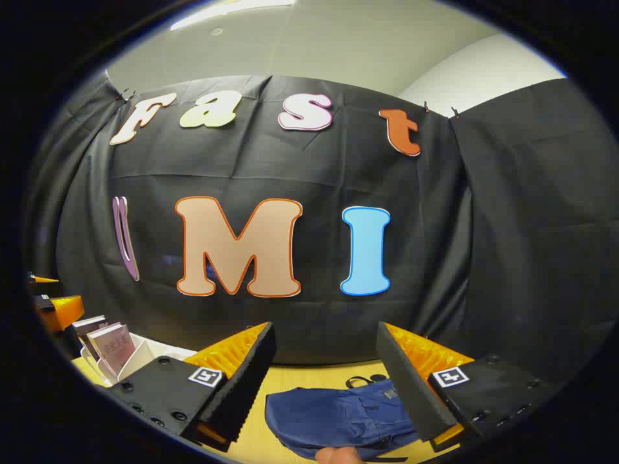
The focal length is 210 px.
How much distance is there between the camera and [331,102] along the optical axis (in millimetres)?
649

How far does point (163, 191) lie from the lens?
52.4 cm

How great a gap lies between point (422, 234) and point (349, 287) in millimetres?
329

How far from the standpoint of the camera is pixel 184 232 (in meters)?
0.534

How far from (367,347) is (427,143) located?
93.2 centimetres

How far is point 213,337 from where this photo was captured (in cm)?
54.1

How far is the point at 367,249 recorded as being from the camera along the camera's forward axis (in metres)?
0.571

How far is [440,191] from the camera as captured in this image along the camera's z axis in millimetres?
663

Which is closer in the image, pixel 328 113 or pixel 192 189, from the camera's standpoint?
pixel 192 189

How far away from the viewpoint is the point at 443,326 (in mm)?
557

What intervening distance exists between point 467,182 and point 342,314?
2.588ft

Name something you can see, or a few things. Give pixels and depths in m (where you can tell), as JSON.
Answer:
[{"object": "yellowish wooden table", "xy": [305, 377], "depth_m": 0.497}, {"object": "schoolbag", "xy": [338, 418]}, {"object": "books", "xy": [111, 344]}, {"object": "bookshelf", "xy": [141, 361]}]

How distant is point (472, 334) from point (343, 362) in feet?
1.648

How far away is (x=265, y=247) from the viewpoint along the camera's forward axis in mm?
540

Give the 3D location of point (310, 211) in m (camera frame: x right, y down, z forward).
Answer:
(0.002, -0.066, 0.583)

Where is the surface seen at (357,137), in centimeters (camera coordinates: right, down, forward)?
(16.1, -38.2, 64.6)

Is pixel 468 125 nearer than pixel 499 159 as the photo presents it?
No
